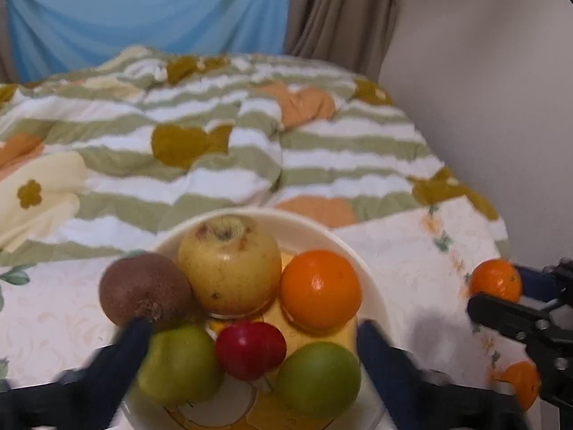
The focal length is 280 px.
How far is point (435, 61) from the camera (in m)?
0.666
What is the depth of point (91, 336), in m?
0.183
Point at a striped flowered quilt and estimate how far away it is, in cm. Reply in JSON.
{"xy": [77, 165], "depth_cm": 48.0}
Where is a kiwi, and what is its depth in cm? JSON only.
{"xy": [144, 284], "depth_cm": 12.8}
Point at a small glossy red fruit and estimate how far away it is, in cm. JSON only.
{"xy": [249, 349], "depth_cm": 14.0}
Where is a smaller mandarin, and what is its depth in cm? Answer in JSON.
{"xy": [321, 297], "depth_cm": 16.9}
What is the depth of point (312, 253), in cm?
18.3
